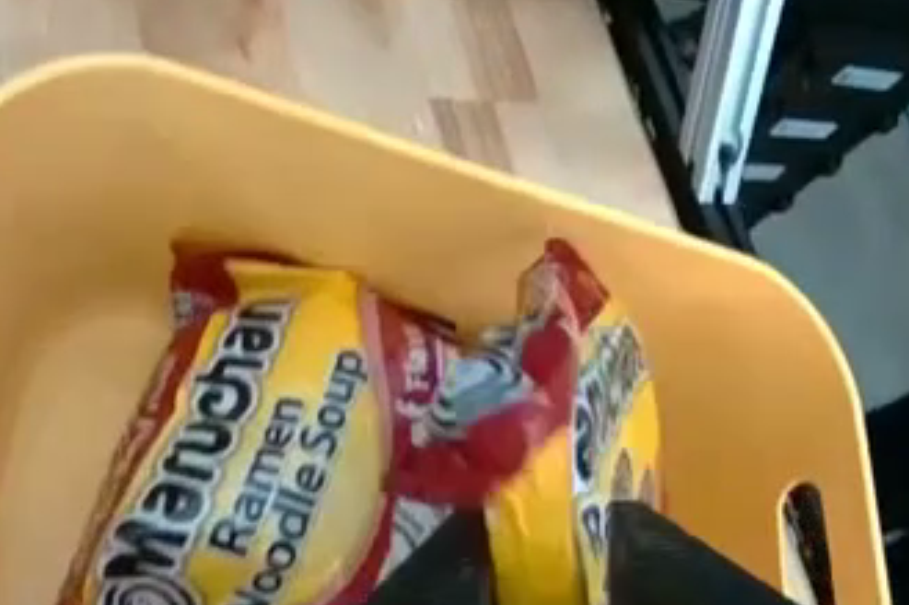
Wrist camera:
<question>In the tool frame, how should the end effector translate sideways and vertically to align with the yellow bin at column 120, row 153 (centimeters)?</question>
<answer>You'd move 8 cm to the left and 4 cm up.</answer>
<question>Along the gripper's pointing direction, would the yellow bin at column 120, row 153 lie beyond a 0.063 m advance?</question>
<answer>Yep</answer>
